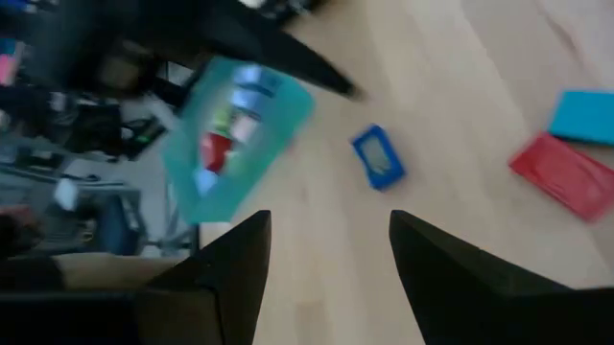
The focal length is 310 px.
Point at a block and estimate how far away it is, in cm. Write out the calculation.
Pixel: (582, 121)
Edges: (580, 140), (586, 91)
Size in the image = √((586 - 580)² + (140 - 91)²) = 49 px
True size ≈ 3.6 cm
Depth = focal length × true size / size in the image = 310 × 3.6 / 49 = 22.8 cm
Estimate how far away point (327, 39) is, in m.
0.431
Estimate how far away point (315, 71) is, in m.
0.129
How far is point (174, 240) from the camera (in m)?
1.944
